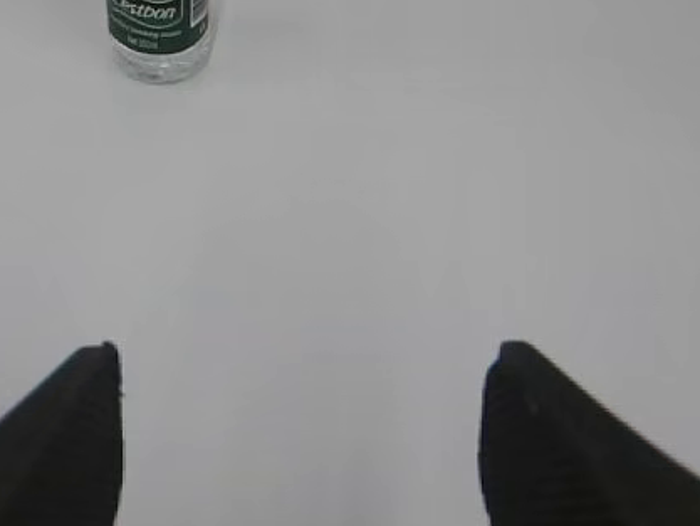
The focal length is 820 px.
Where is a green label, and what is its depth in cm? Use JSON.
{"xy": [156, 10], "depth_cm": 43.2}
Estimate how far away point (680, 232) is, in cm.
45.5
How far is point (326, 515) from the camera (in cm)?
33.8
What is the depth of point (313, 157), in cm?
45.6
